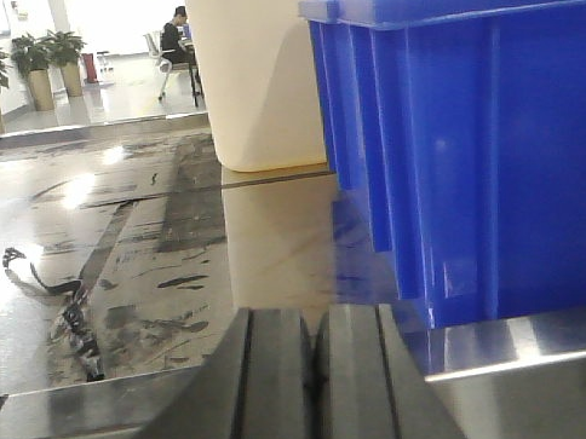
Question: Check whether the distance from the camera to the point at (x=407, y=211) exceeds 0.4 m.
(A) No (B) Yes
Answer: A

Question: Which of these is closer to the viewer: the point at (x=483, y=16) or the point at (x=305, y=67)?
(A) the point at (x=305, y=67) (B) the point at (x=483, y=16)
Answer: B

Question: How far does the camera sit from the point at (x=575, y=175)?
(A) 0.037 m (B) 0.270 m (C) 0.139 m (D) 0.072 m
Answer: B

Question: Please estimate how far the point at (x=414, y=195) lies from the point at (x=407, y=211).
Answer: 0.012 m.

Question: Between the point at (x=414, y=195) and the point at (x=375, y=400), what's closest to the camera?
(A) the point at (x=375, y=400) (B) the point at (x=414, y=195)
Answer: A

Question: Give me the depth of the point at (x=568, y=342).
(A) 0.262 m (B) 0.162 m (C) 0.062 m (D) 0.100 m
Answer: A

